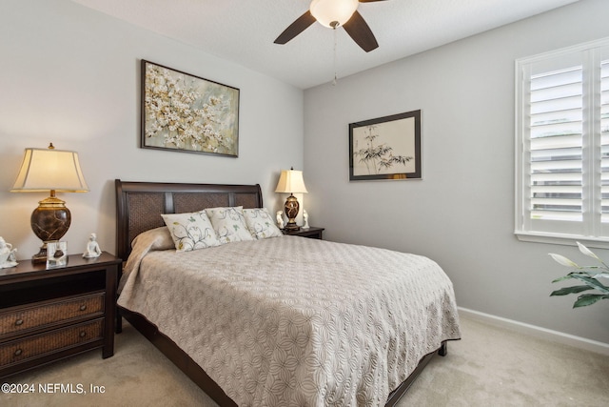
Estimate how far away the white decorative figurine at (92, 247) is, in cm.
220.0
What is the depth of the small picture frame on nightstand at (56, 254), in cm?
193.8
